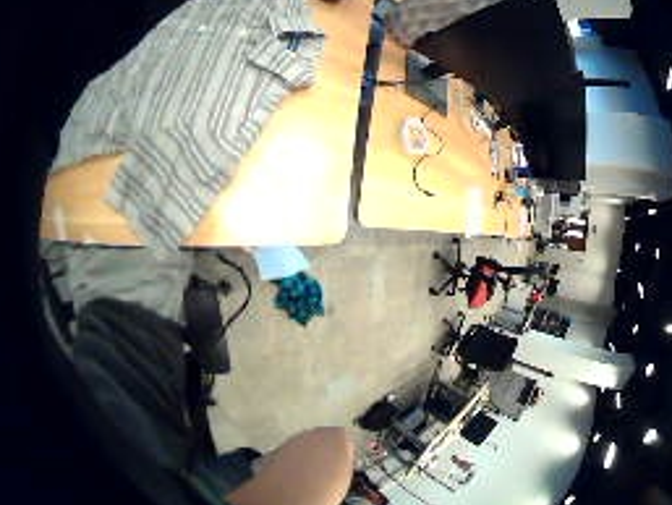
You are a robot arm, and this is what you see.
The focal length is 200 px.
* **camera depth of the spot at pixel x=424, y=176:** 55.4 cm.
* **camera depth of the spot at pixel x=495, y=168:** 80.7 cm.
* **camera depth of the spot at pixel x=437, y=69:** 40.8 cm.
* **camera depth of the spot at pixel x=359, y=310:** 159.1 cm.
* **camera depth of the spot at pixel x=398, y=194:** 51.8 cm.
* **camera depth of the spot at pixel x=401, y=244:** 167.7 cm.
